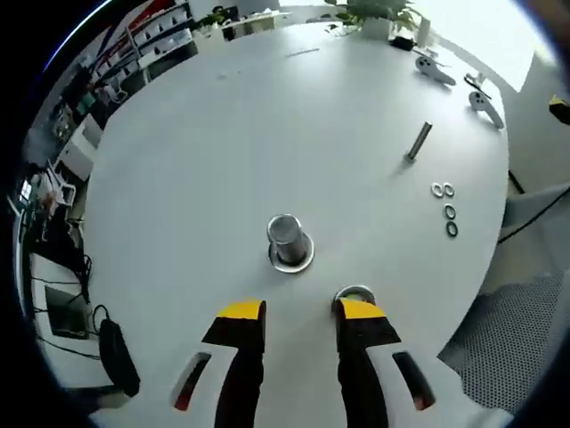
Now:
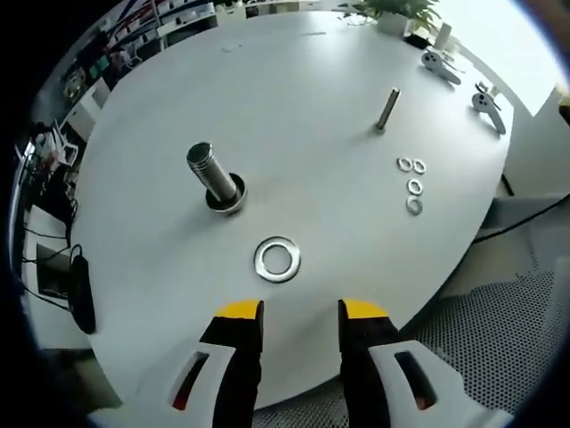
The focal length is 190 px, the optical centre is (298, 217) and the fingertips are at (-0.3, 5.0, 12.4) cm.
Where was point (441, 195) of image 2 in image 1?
[468, 212]
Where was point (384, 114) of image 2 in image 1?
[416, 144]
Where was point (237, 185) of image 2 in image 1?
[303, 242]
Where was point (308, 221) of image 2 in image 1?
[370, 262]
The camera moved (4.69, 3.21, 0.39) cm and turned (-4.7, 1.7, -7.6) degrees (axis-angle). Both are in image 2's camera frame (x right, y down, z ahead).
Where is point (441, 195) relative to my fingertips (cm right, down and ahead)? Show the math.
Same point in image 1: (468, 212)
Lens distortion: too large to triangulate
Estimated depth ≈ 16.2 cm
Right of the camera ≈ 15.6 cm
Down from the camera ≈ -2.4 cm
From the fingertips = (right, down, depth) - fingertips = (15.6, -2.4, 16.2) - (-0.3, 5.0, 12.4) = (15.9, -7.4, 3.8) cm
Would the fingertips close on that exact spot? no
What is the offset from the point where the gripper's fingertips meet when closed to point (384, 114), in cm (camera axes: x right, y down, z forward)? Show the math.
Same point in image 1: (416, 144)
Lens distortion: too large to triangulate
Estimated depth ≈ 16.4 cm
Right of the camera ≈ 9.1 cm
Down from the camera ≈ -10.9 cm
From the fingertips = (right, down, depth) - fingertips = (9.1, -10.9, 16.4) - (-0.3, 5.0, 12.4) = (9.4, -15.9, 4.0) cm
Would the fingertips close on that exact spot? no
